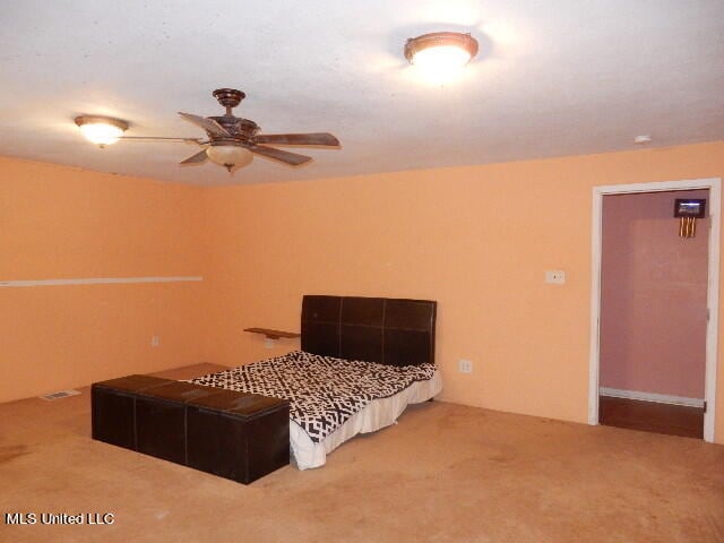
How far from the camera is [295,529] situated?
8.71ft

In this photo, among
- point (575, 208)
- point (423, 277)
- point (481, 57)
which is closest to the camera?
point (481, 57)

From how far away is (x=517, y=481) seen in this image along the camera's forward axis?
324cm

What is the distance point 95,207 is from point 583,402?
522 cm

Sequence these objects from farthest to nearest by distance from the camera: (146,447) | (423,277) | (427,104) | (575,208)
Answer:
(423,277), (575,208), (146,447), (427,104)

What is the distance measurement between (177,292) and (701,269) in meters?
5.81

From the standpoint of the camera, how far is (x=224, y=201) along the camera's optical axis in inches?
258

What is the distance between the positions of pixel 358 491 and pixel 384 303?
240cm

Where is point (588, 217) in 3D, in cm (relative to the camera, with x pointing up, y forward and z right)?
(45, 434, 190)

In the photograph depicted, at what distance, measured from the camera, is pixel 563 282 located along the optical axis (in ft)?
14.6

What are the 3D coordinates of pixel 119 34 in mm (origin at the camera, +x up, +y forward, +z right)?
(955, 2084, -977)

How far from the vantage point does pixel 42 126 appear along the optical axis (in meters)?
3.59

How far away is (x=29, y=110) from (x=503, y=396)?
14.1 feet

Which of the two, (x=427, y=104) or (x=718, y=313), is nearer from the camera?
(x=427, y=104)

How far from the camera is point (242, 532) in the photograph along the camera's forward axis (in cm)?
262

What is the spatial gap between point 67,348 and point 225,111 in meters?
3.64

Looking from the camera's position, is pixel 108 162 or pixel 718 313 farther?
pixel 108 162

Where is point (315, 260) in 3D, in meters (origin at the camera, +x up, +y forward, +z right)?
(0.12, 5.87, -0.53)

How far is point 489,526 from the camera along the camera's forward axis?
2695mm

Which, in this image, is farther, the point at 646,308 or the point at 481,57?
the point at 646,308

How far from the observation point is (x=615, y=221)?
215 inches

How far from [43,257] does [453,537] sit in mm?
4698

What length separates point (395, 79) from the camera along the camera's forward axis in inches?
99.9
